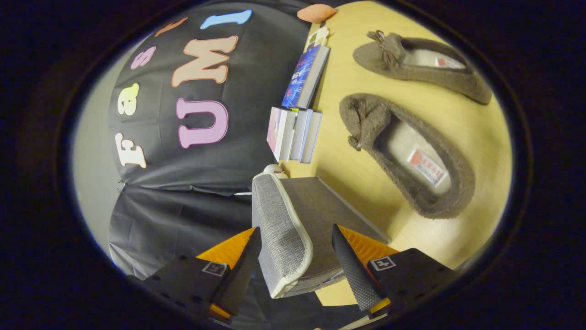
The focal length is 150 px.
In this photo, of point x=200, y=123 and point x=366, y=248, the more distant one is point x=200, y=123.
Measured from the camera, point x=382, y=207 is 21 centimeters away.
Given point x=384, y=173 and point x=219, y=91, the farther one from the lens is point x=219, y=91.
Going straight from point x=200, y=123 to point x=367, y=272 covers 89 centimeters.
Relative to the camera, point x=367, y=272 sits at a depth of 6 centimeters.
The distance from the camera to point x=262, y=197 comes out to 23 centimeters.
